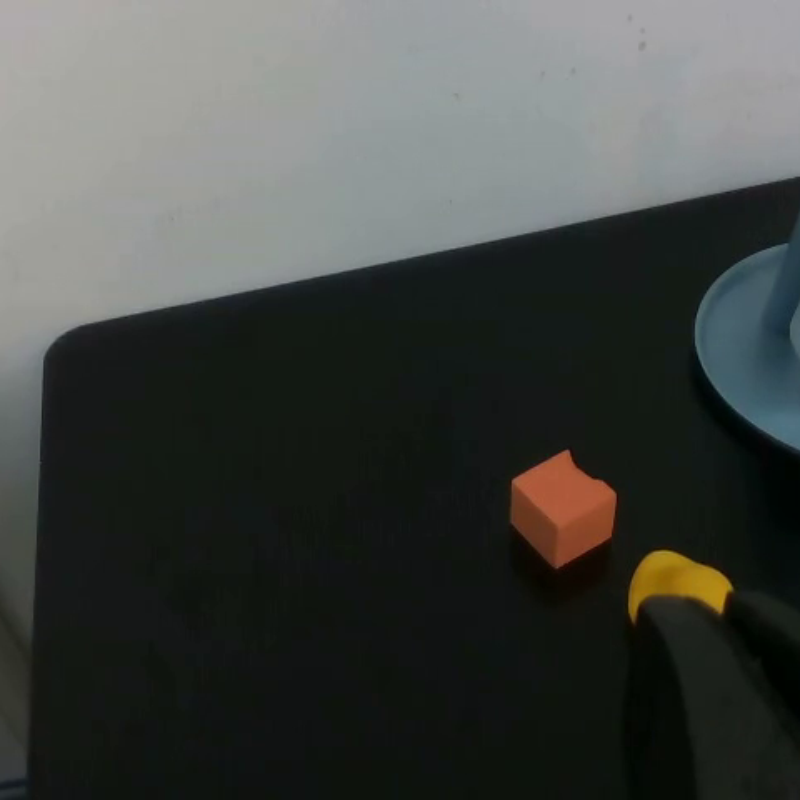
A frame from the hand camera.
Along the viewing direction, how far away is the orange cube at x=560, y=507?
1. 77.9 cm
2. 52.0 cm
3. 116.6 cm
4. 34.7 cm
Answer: 2
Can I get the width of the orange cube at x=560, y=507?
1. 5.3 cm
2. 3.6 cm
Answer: 1
